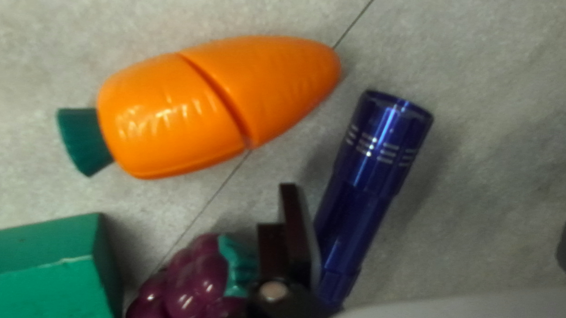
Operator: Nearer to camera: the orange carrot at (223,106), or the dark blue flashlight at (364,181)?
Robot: The orange carrot is in front.
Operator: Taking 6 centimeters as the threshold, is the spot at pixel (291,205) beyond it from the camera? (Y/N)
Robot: Y
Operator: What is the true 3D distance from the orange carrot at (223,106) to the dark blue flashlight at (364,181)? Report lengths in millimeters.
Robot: 54 millimeters
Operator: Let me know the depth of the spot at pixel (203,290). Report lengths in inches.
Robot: Around 5.8 inches.
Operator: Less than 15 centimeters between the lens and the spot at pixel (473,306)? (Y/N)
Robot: Y
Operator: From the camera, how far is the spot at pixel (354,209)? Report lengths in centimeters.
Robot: It's roughly 15.5 centimeters from the lens.
